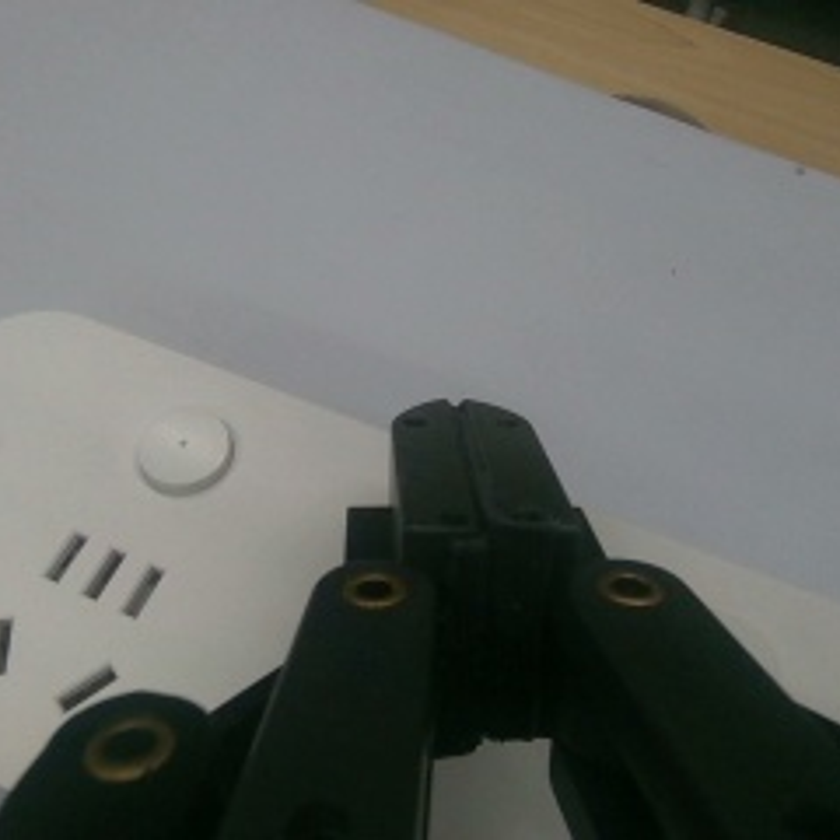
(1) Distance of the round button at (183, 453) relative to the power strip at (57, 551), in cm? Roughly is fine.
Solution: roughly 2 cm
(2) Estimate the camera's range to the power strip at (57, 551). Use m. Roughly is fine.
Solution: roughly 0.11 m
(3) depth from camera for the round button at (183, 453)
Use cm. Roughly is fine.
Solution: roughly 12 cm
